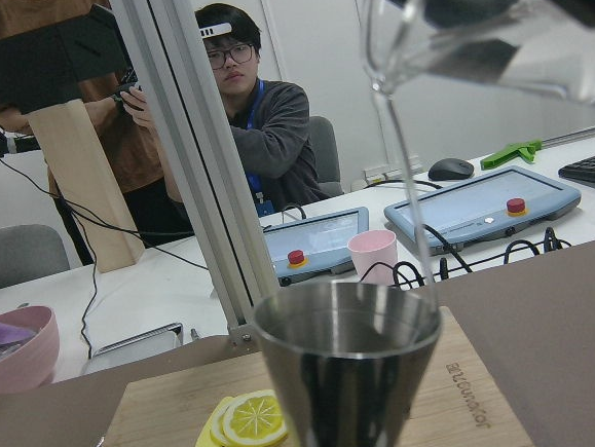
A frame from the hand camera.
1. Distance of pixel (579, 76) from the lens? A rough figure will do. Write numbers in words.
Sixteen centimetres
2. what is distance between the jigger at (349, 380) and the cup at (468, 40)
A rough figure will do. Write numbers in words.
Twelve centimetres
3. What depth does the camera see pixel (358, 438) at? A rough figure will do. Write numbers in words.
Thirteen centimetres
